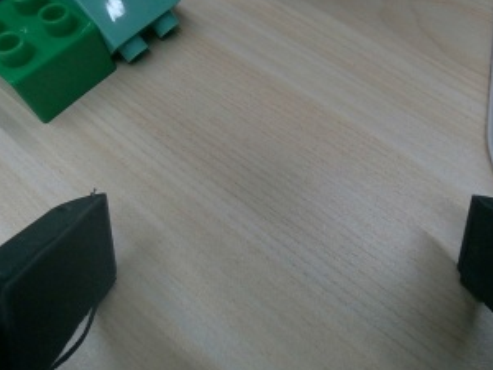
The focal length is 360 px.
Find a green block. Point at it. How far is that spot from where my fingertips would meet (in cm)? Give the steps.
Where the fingertips would meet: pixel (282, 203), depth ≈ 11.2 cm
Green block: pixel (33, 38), depth ≈ 10.9 cm
Forward = object depth - fingertip depth = 10.9 - 11.2 = -0.3 cm
Right of the fingertips ≈ -7.7 cm
Down from the fingertips ≈ -5.1 cm
Distance = √(forward² + right² + down²) = √((-0.3)² + (-7.7)² + (-5.1)²) = 9.2 cm
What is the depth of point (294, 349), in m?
0.088
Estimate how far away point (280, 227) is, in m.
0.102
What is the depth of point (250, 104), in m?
0.123
